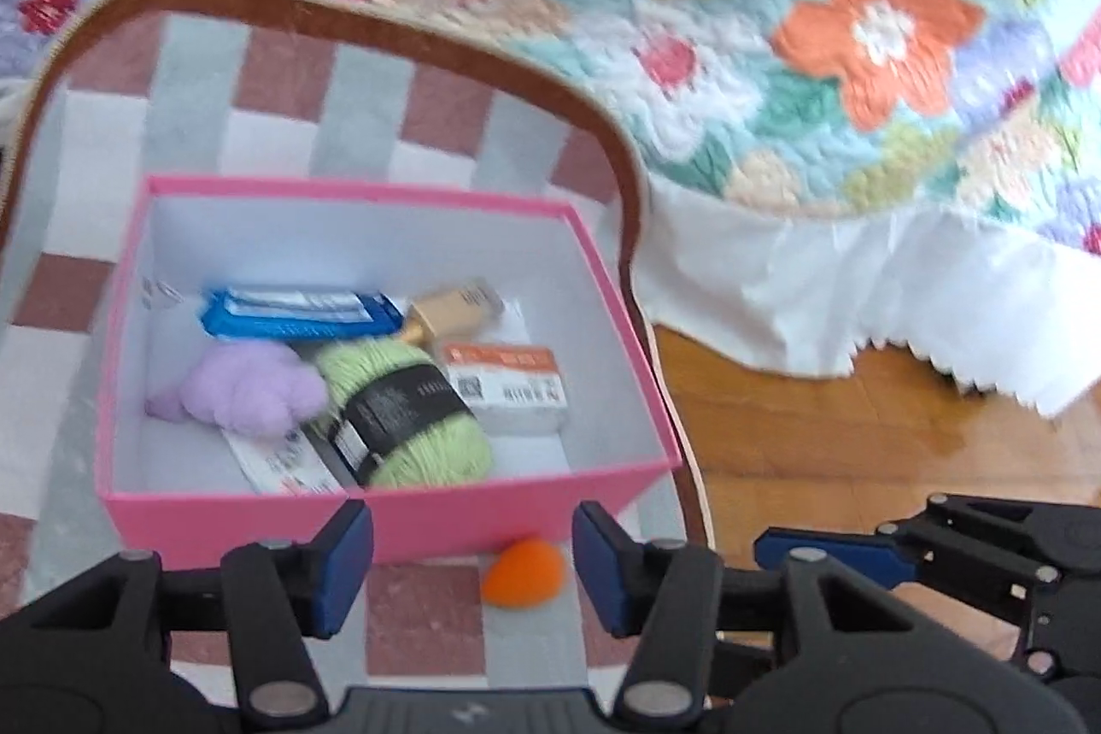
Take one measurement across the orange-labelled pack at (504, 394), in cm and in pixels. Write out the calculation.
Real span ~ 6.1 cm
Endpoints: (504, 345), (504, 435)
Span in the image = 435 - 345 = 90 px
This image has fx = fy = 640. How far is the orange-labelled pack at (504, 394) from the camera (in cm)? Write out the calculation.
Depth = focal length * real span / span in the image = 640 * 6.1 / 90 = 43.4 cm
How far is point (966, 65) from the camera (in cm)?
35.4
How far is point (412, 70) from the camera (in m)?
0.46
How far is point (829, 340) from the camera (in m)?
0.58
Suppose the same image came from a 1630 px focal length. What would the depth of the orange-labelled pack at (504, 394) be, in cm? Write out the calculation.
Depth = focal length * real span / span in the image = 1630 * 6.1 / 90 = 110.5 cm
